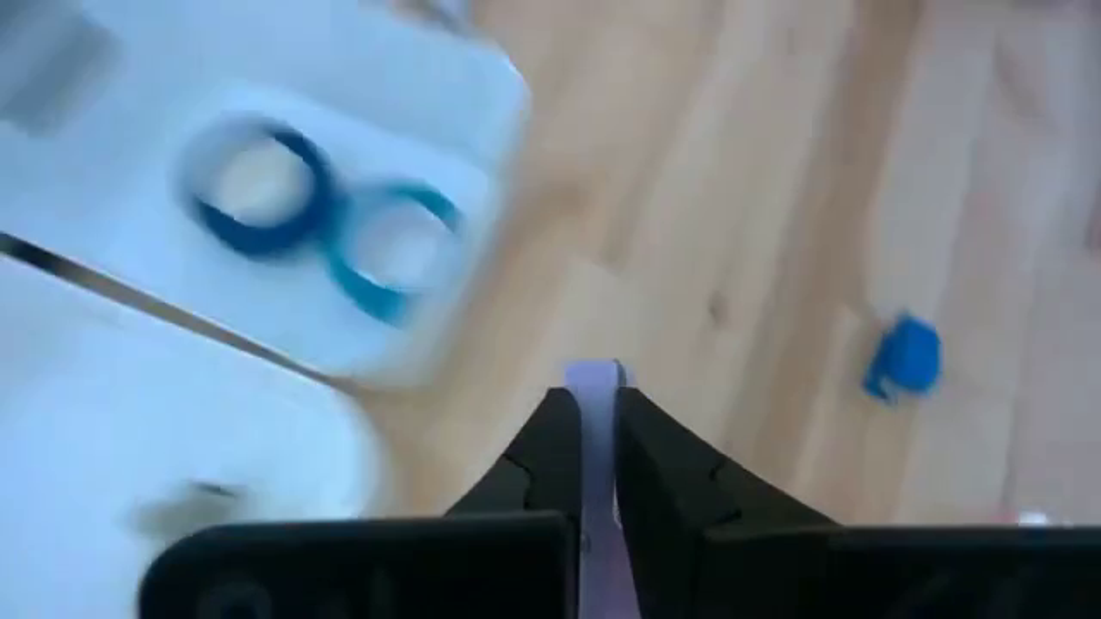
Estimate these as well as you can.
Give me the width of the small blue stapler seen at (904,358), please. I need it in centimeters. Roughly is fine.
=> 3
Which has the larger depth value, the small blue stapler seen at (904,358) or the small pale pink staple remover seen at (592,410)?
=> small blue stapler
What's the end-to-end length of the small blue stapler seen at (904,358)? I need it in centimeters. Roughly is fine.
=> 4
